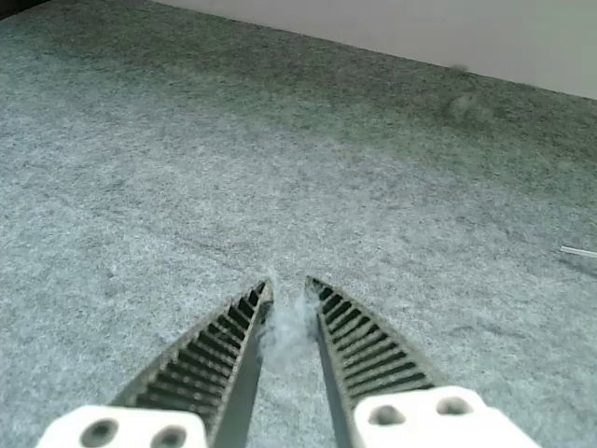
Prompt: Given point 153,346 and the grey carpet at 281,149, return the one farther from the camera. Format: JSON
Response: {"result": "grey carpet at 281,149"}

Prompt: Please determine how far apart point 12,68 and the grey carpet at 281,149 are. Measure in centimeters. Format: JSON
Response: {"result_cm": 26.3}

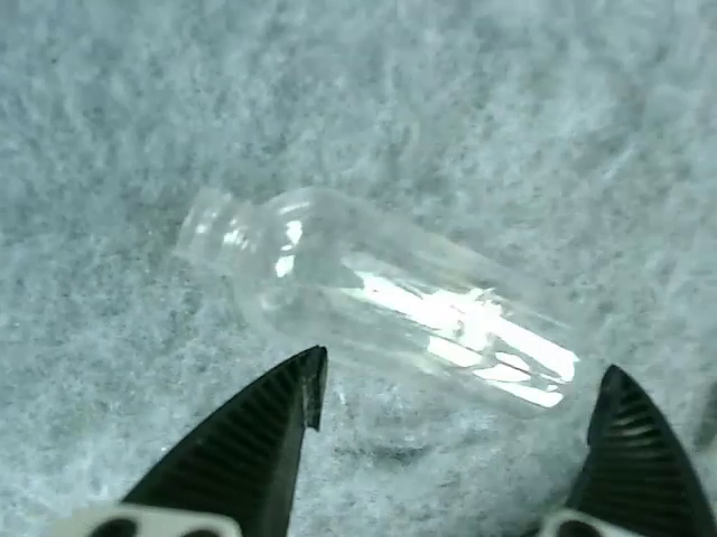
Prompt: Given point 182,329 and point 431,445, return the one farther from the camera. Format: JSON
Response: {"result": "point 431,445"}

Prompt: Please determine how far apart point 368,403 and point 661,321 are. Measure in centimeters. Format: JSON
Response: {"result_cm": 11.6}

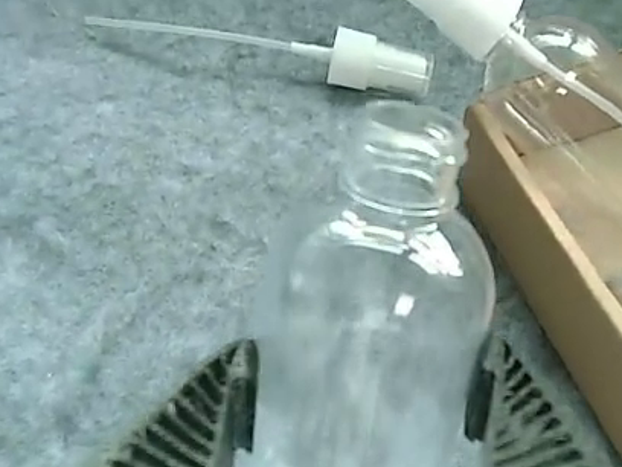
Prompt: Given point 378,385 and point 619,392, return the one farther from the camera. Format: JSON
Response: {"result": "point 619,392"}

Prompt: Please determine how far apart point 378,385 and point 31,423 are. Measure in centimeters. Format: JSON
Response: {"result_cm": 14.0}

